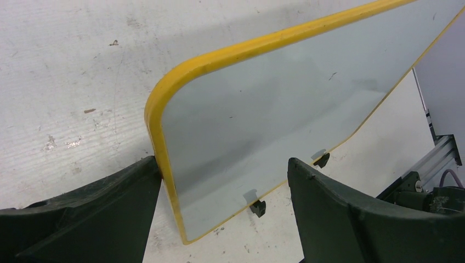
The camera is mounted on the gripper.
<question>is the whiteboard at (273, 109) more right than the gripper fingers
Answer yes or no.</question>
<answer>yes</answer>
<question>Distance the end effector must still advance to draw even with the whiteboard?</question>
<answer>0.029 m</answer>
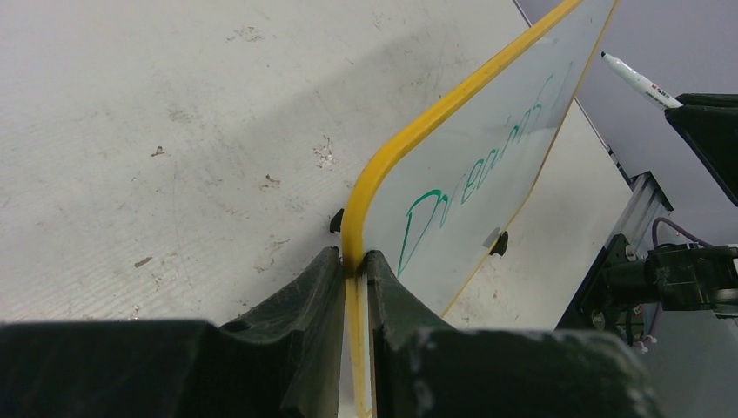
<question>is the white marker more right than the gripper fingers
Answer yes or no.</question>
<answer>yes</answer>
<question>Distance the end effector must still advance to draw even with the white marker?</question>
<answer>0.156 m</answer>
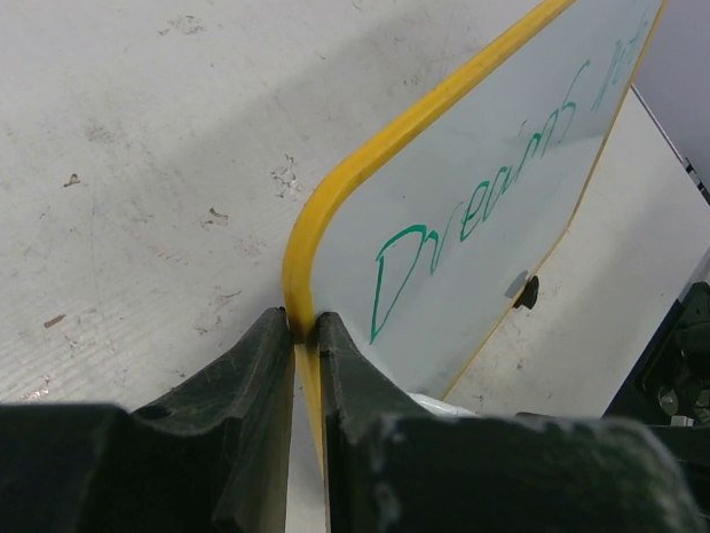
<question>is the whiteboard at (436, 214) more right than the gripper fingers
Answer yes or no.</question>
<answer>yes</answer>
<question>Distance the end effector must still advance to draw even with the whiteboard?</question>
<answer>0.048 m</answer>
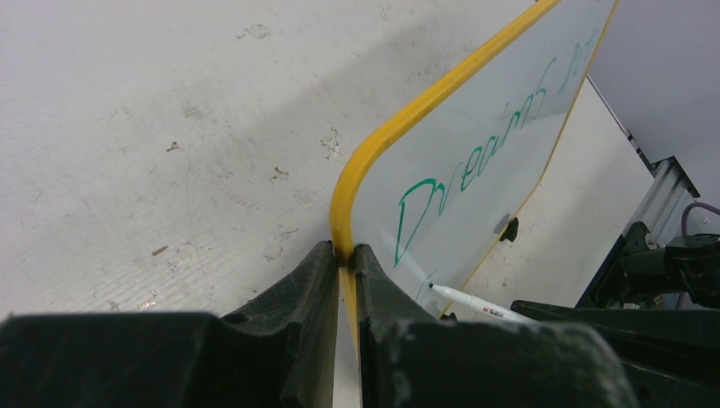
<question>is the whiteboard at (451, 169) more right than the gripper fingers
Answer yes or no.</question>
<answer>yes</answer>
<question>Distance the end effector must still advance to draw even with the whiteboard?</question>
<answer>0.053 m</answer>
